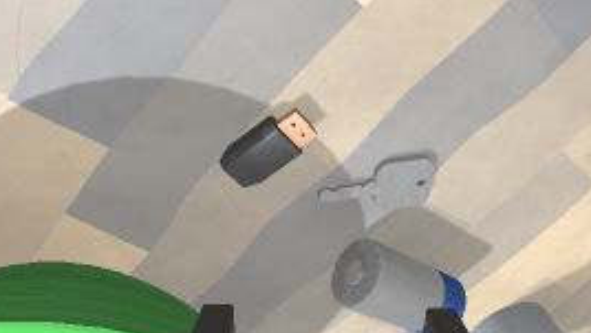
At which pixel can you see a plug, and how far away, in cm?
(267, 148), 22.0 cm

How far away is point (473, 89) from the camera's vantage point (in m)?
0.232

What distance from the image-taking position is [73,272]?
7.95 inches

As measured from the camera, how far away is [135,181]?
0.228m

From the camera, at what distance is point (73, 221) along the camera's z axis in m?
0.234

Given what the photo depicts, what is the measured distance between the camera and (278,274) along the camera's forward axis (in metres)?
0.276

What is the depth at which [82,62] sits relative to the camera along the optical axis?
7.62 inches

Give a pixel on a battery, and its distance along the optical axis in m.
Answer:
(391, 285), 0.250 m

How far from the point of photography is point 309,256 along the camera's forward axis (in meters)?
0.273

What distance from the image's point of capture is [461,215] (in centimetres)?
27.6
